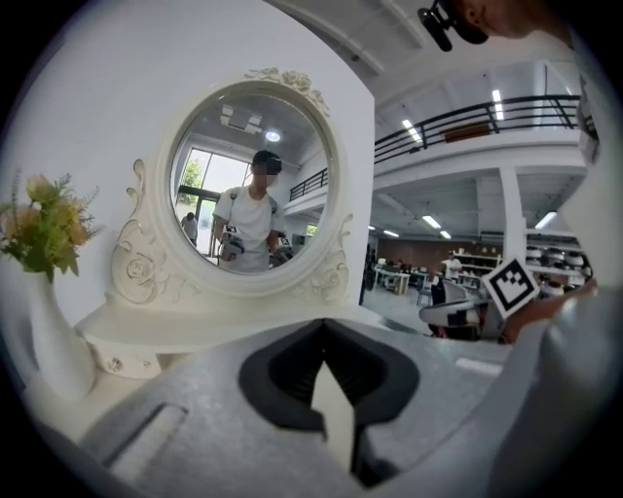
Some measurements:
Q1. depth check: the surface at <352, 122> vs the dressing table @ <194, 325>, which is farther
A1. surface at <352, 122>

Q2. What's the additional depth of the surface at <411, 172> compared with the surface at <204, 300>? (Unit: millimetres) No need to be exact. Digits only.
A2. 1799

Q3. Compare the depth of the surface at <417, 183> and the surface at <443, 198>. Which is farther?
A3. surface at <443, 198>

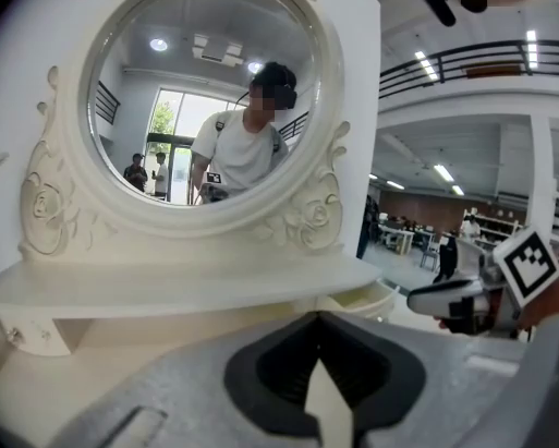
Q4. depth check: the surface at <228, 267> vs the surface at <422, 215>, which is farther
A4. surface at <422, 215>

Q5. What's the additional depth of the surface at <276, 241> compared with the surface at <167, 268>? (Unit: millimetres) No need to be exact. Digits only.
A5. 79

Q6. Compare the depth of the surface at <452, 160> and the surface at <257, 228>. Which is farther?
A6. surface at <452, 160>

